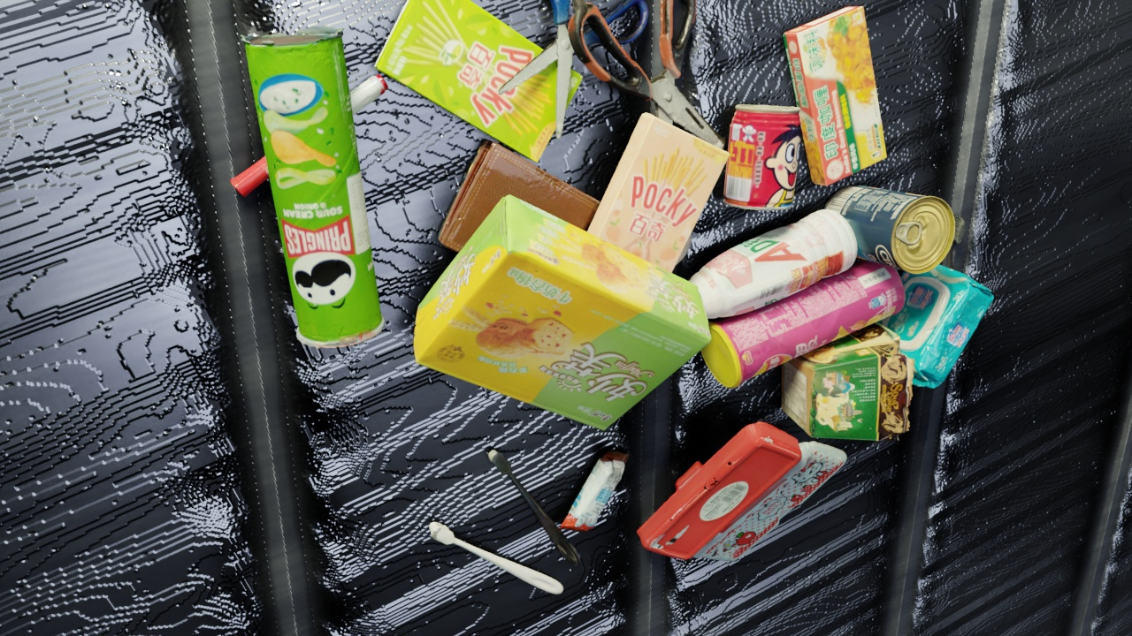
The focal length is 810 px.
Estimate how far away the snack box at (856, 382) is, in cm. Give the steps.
Edges: (781, 382), (912, 382)
True size across the line of sight ≈ 14.1 cm
Size in pixels = 912 - 781 = 131 px
Depth = focal length * true size / size in pixels = 810 * 14.1 / 131 = 87.2 cm
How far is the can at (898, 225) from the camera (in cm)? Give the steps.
Edges: (824, 207), (956, 226)
True size across the line of sight ≈ 13.5 cm
Size in pixels = sqrt((956 - 824)^2 + (226 - 207)^2) = 133 px
Depth = focal length * true size / size in pixels = 810 * 13.5 / 133 = 82.2 cm
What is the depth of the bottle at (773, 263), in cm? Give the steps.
Edges: (700, 297), (854, 231)
True size across the line of sight ≈ 16.7 cm
Size in pixels = sqrt((854 - 700)^2 + (297 - 231)^2) = 168 px
Depth = focal length * true size / size in pixels = 810 * 16.7 / 168 = 80.5 cm
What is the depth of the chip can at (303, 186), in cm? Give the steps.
Edges: (291, 34), (344, 345)
True size across the line of sight ≈ 24.2 cm
Size in pixels = sqrt((344 - 291)^2 + (345 - 34)^2) = 315 px
Depth = focal length * true size / size in pixels = 810 * 24.2 / 315 = 62.2 cm
